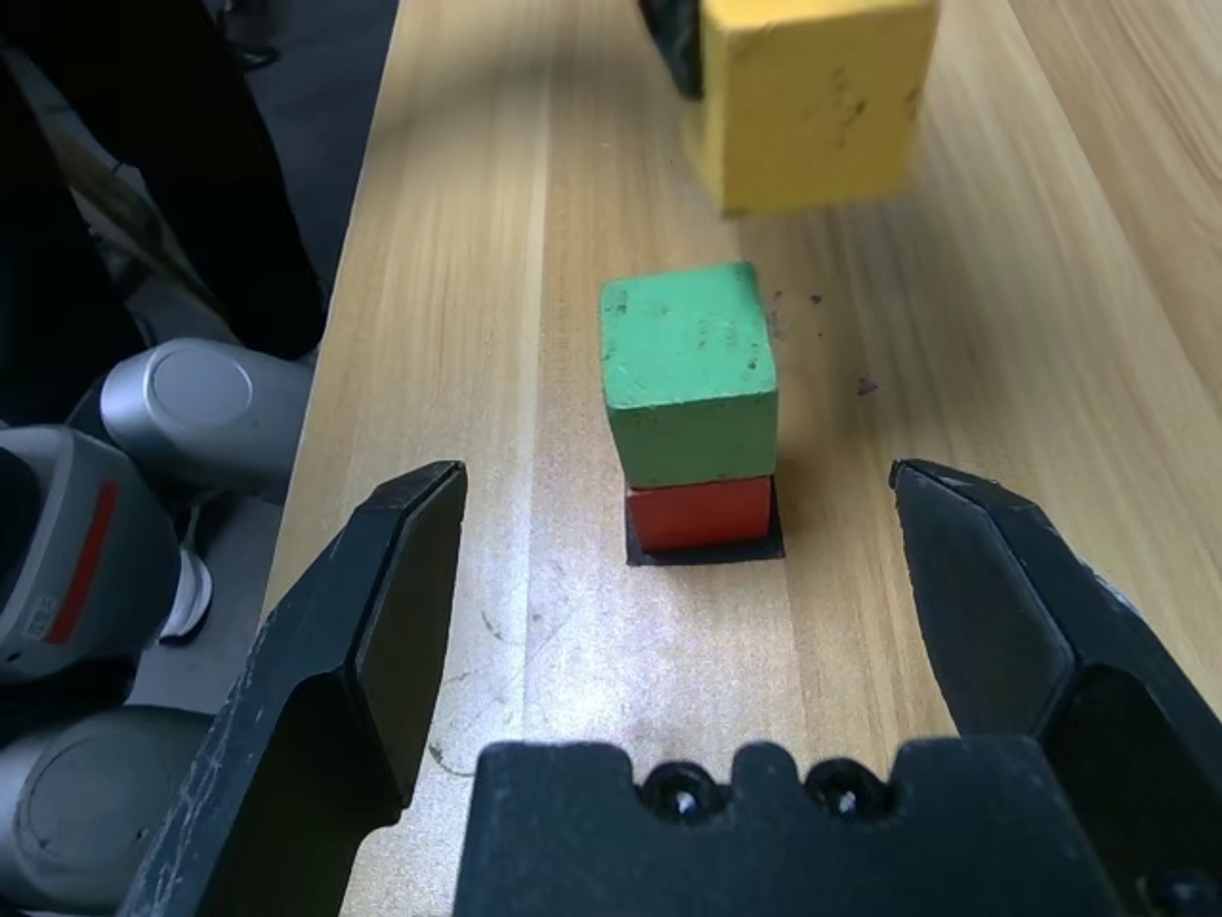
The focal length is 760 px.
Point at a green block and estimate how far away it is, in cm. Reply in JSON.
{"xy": [690, 371], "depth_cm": 17.7}
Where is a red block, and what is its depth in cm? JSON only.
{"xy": [718, 511], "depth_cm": 21.3}
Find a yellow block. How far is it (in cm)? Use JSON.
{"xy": [804, 123], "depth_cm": 14.8}
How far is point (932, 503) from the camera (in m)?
0.11
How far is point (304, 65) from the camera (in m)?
1.64
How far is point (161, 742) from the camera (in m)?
0.36
